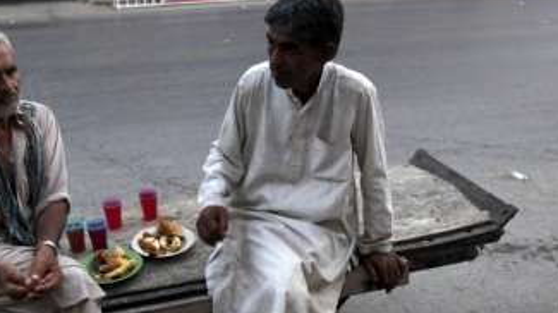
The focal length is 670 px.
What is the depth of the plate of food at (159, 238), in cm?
284.0
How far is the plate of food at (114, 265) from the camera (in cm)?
263.1
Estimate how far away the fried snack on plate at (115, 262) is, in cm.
265.8
